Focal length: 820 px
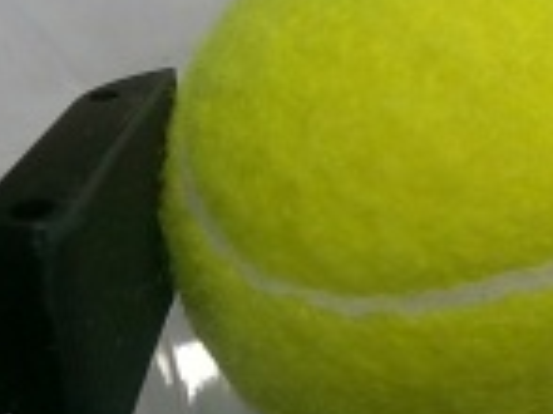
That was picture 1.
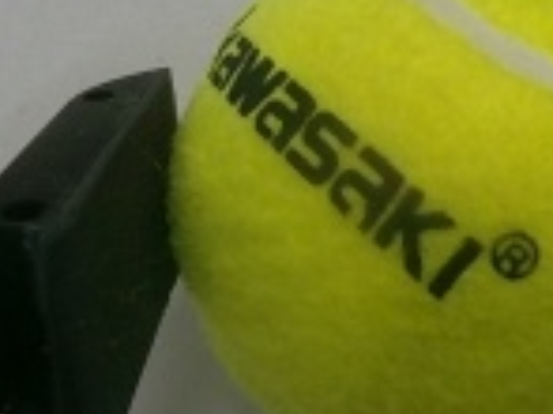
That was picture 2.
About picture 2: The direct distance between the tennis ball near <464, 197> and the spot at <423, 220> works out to 0.005 m.
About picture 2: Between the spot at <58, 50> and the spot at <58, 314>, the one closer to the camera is the spot at <58, 314>.
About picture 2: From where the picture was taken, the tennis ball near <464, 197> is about 0.077 m away.
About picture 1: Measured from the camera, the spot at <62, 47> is 0.191 m away.
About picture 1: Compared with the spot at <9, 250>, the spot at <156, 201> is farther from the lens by 0.021 m.
